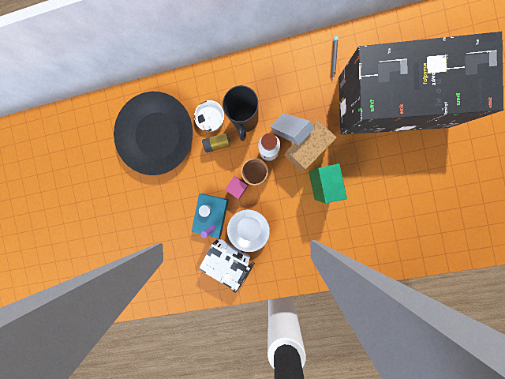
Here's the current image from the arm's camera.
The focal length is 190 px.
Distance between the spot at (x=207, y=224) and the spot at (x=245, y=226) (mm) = 90
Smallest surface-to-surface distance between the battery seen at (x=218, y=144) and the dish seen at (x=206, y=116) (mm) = 16
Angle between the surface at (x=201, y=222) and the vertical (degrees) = 90
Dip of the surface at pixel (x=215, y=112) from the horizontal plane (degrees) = 1
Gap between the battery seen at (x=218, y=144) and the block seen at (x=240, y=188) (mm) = 73
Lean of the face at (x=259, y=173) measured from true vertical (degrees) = 90
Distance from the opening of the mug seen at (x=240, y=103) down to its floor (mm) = 83
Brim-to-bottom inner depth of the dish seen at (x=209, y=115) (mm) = 10
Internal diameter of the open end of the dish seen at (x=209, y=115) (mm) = 69
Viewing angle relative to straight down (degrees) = 5
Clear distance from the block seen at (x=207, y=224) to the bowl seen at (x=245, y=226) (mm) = 16
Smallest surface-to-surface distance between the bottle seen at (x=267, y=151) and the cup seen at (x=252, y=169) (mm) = 9
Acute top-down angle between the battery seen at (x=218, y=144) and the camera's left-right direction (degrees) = 13
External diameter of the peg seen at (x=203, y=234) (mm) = 13
